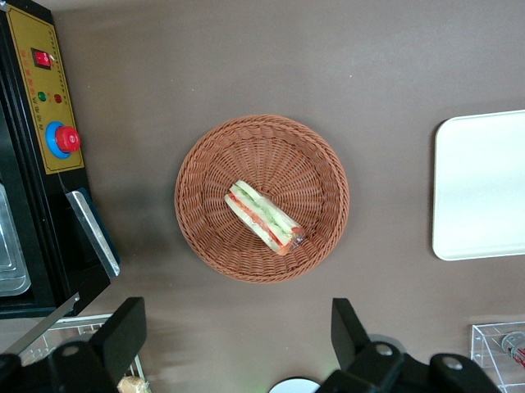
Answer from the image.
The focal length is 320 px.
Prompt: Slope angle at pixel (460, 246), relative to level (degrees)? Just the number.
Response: 1

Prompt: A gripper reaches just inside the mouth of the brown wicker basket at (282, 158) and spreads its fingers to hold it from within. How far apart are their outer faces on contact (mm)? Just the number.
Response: 273

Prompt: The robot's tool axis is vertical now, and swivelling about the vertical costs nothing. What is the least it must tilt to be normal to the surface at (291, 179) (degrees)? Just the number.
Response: 2

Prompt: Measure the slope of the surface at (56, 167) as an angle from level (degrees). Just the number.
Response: 89

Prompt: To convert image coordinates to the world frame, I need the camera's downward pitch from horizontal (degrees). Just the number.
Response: 75

